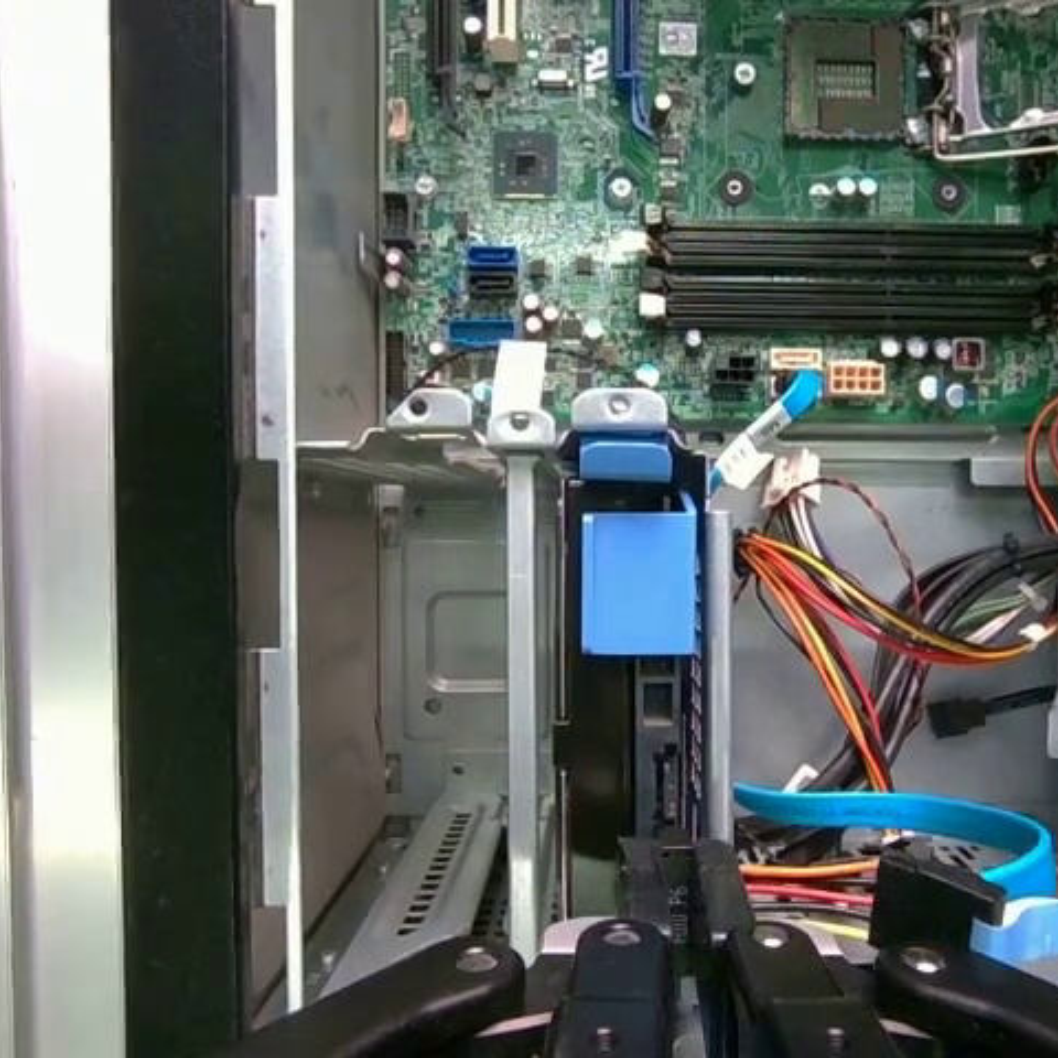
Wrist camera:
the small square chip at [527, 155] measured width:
0.022 metres
